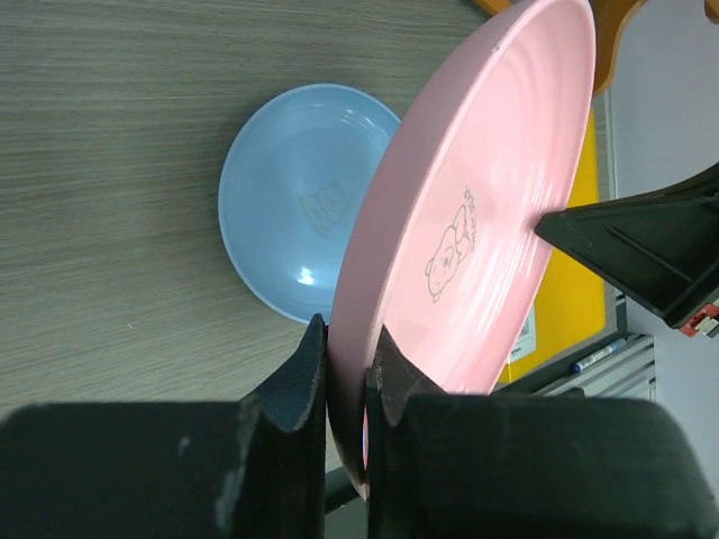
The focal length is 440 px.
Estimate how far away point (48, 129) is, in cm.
27.7
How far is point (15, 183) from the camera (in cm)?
27.0
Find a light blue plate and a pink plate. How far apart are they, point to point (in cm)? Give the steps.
Light blue plate: at (303, 160), depth ≈ 36.5 cm
Pink plate: at (445, 263), depth ≈ 19.1 cm
Difference across the image ≈ 12.2 cm
Depth difference = 36.5 - 19.1 = 17.4 cm
Total distance = √(difference across the image² + depth difference²) = √(12.2² + 17.4²) = 21.3 cm
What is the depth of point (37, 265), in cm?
27.8
